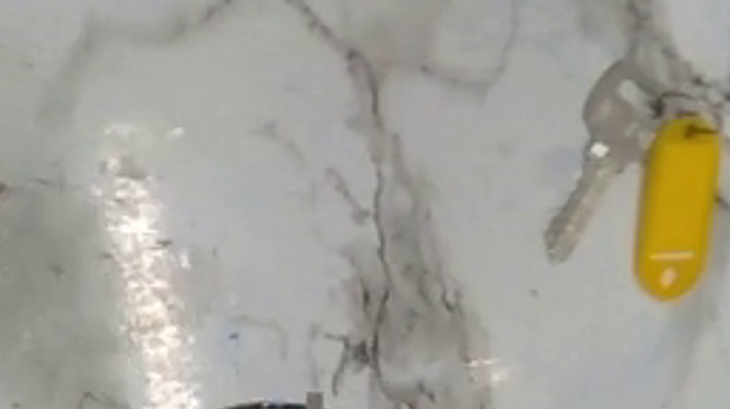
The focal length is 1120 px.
Estimate the actual length of the yellow key located at <685, 151>. Answer in m. No need to be exact.
Answer:
0.05m
Range to the yellow key located at <685, 151>? Answer in m. No need to be exact.
Answer:
0.29m
